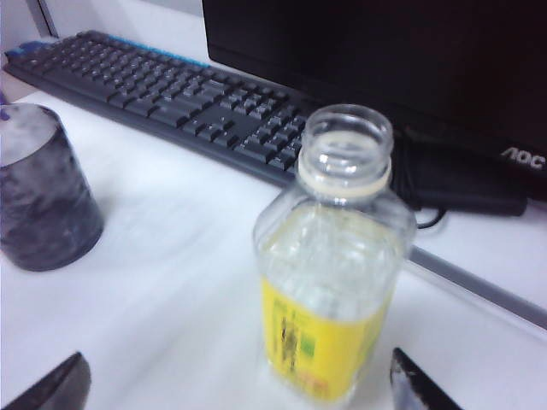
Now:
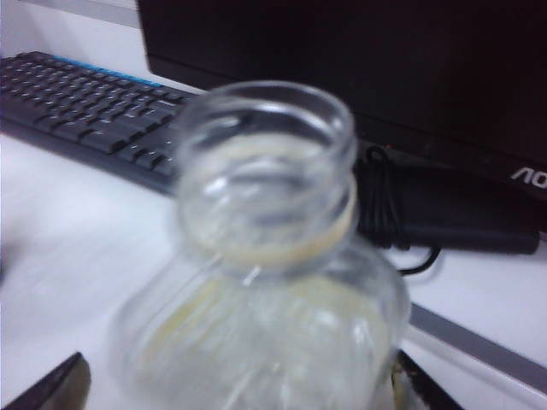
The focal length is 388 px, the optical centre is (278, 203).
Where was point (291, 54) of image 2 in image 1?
[335, 52]
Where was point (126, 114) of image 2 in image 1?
[184, 93]
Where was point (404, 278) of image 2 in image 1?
[416, 232]
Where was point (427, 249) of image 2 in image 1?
[435, 210]
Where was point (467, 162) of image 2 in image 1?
[469, 142]
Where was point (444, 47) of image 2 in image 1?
[454, 55]
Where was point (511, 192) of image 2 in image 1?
[507, 168]
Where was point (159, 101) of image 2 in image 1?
[209, 80]
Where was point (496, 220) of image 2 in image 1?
[492, 188]
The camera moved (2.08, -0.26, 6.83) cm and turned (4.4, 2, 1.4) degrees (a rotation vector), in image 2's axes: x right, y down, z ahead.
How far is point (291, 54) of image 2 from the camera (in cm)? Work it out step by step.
In image 1: (335, 52)
Lens distortion: small
With the camera's turn undone = (335, 52) rotated by (-4.4, -2, -1.4) degrees = (317, 85)
Disparity in y = 85 - 54 = 31 px
Pixels from centre = 85 - 203 = -118 px
Depth = (focal length * move down - pixels from centre * move ahead) / disparity = (388 * (-0.26) - (-118) * 6.83) / 31 = (-100.88 - (-805.94)) / 31 = 705.06 / 31 = 22.7 cm
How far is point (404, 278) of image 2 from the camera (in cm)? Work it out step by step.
In image 1: (416, 232)
Lens distortion: small
With the camera's turn undone = (416, 232) rotated by (-4.4, -2, -1.4) degrees = (403, 258)
Disparity in y = 258 - 278 = -20 px
Pixels from centre = 258 - 203 = 55 px
Depth = (focal length * move down - pixels from centre * move ahead) / disparity = (388 * (-0.26) - 55 * 6.83) / (-20) = (-100.88 - 375.65) / (-20) = -476.53 / (-20) = 23.8 cm
